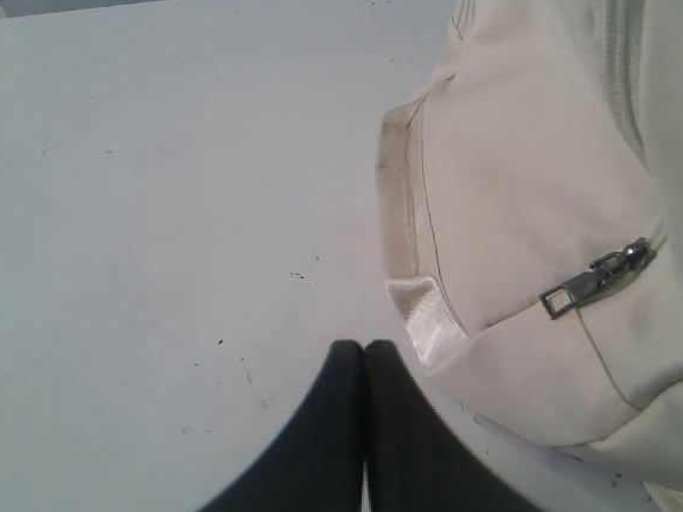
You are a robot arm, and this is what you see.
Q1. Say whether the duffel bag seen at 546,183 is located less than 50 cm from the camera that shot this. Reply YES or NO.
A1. YES

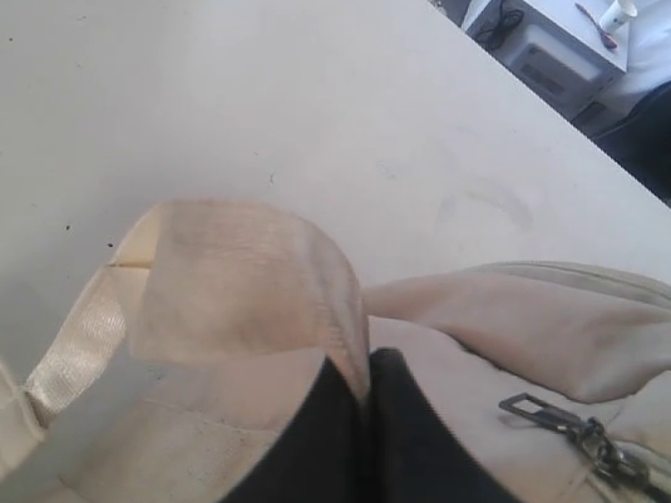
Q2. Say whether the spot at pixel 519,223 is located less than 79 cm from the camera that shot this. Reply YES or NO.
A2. YES

